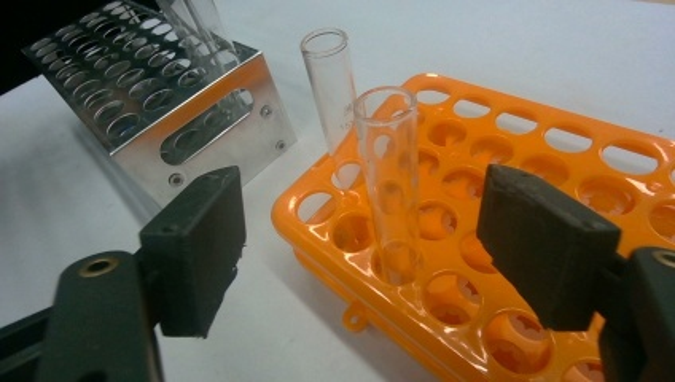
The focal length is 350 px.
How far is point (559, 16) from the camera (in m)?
0.283
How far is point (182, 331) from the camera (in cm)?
7.3
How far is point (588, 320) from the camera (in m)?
0.071
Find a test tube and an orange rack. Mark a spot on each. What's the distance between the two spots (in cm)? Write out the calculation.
Test tube: at (386, 107), depth ≈ 8.8 cm
Orange rack: at (457, 317), depth ≈ 11.4 cm
Difference across the image ≈ 6.9 cm
Depth difference = 11.4 - 8.8 = 2.6 cm
Straight-line distance = √(difference across the image² + depth difference²) = √(6.9² + 2.6²) = 7.4 cm
